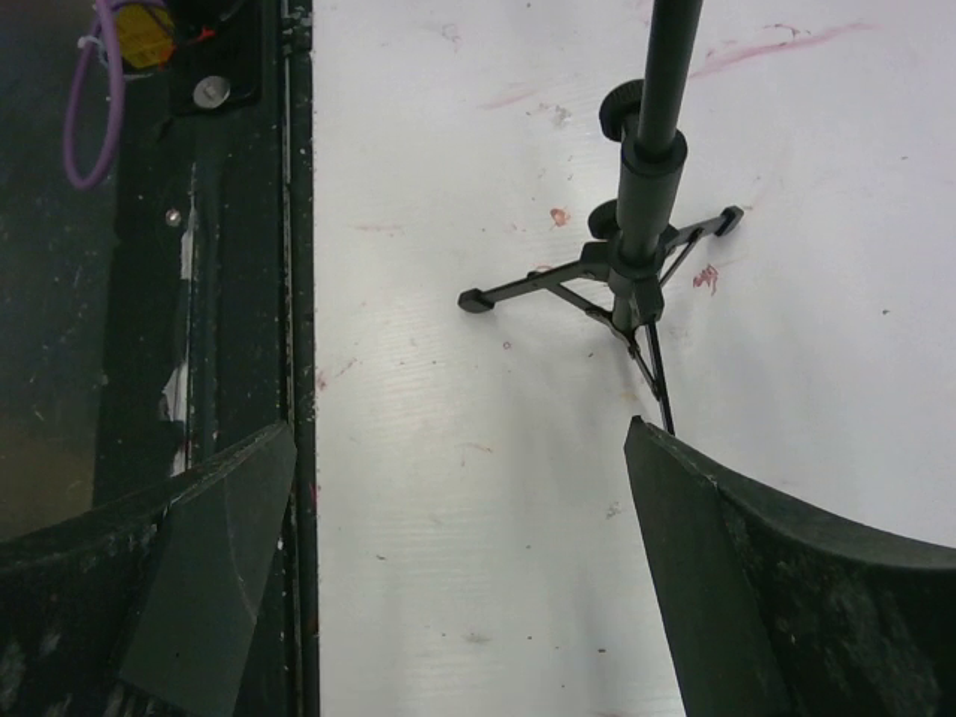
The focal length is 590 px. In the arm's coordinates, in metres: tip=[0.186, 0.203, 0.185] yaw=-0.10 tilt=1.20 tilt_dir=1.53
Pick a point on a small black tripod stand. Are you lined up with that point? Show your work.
Small black tripod stand: pixel (632, 230)
Where the gripper would land if lowered vertically: (522, 501)
Gap right in the picture: about 0.054 m
Gap up in the picture: about 0.078 m
Picture right, in the arm's axes = (cos(yaw), sin(yaw)) = (cos(-0.10), sin(-0.10)) = (0.995, -0.100)
Picture up, in the arm's axes = (-sin(yaw), cos(yaw)) = (0.100, 0.995)
Move = gap right * picture right + gap up * picture up = 0.054 * (0.995, -0.100) + 0.078 * (0.100, 0.995) = (0.062, 0.072) m
Goal = tip + move = (0.186, 0.203) + (0.062, 0.072) = (0.248, 0.275) m
Distance to move = sqrt(0.062^2 + 0.072^2) = 0.095 m
Lined up (within 0.02 m)? 0.095 >= 0.02, so no
